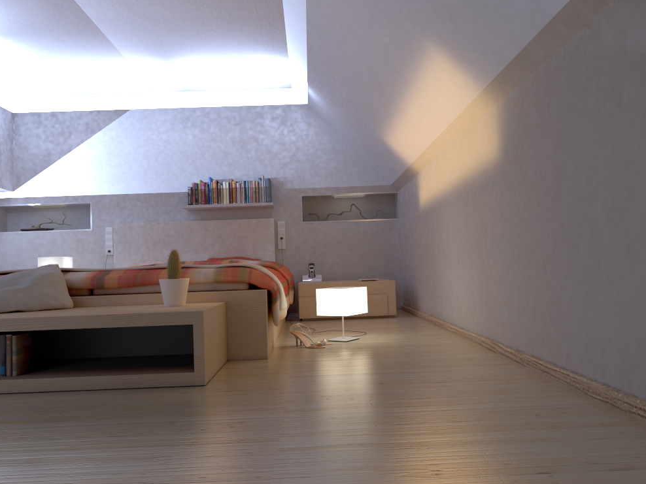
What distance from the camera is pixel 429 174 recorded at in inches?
177

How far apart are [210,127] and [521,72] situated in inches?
166

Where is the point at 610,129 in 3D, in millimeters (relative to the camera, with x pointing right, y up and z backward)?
(895, 352, -1807)

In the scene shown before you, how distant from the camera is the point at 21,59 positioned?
505 cm

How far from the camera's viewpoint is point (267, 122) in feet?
20.1

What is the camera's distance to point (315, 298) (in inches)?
201

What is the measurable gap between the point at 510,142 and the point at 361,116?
7.82 ft

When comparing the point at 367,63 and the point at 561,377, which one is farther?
the point at 367,63

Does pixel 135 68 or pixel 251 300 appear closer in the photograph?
pixel 251 300

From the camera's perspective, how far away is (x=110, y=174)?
6.06 meters

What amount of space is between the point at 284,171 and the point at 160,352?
3.47 m

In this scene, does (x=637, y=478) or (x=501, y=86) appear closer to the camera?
(x=637, y=478)

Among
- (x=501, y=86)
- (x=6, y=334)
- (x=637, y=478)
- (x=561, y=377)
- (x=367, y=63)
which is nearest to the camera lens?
(x=637, y=478)

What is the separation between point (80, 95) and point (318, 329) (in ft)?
12.4

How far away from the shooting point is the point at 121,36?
183 inches

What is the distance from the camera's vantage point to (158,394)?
2.23 meters

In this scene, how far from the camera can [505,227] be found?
2802mm

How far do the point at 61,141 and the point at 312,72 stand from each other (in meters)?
2.88

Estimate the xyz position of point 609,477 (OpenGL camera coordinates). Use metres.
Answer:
(0.60, -0.50, -1.23)

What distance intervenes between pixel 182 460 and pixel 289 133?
4.98 meters

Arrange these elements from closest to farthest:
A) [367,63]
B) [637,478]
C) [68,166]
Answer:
[637,478] < [367,63] < [68,166]

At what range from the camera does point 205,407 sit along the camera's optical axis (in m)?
1.99

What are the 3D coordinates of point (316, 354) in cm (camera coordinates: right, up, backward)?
(-4, -61, -312)
